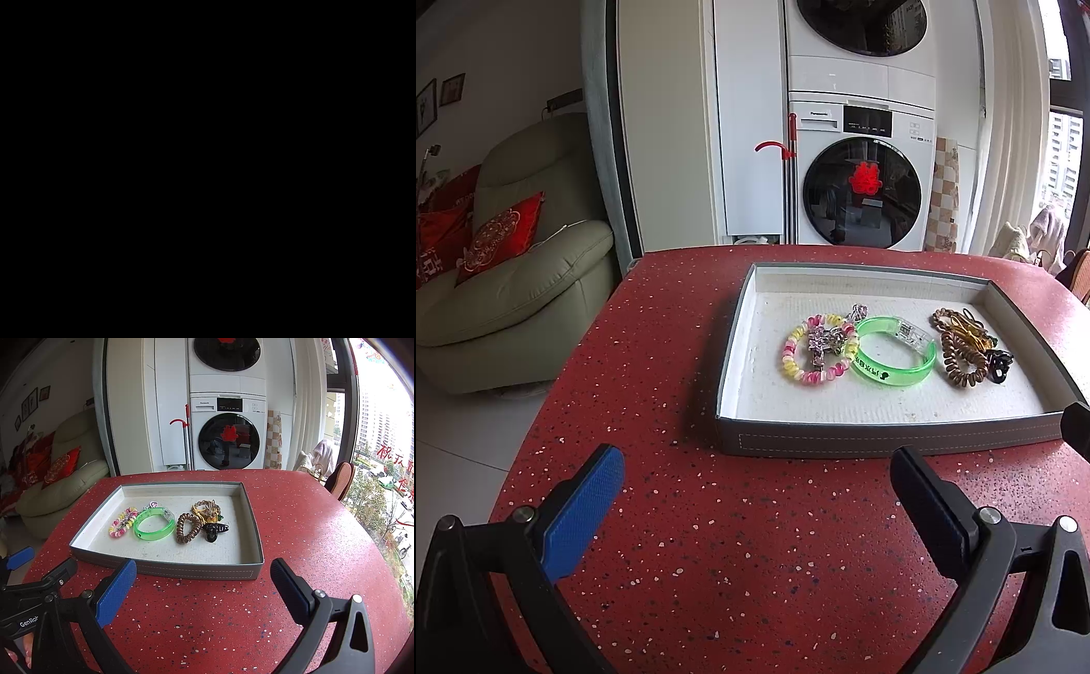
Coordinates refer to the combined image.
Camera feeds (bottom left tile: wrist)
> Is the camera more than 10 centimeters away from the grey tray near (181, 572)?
Yes
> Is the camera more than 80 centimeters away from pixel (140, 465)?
Yes
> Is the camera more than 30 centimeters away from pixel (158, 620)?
No
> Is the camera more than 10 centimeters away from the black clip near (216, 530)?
Yes
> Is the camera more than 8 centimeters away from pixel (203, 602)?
Yes
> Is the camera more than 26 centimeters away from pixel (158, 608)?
No
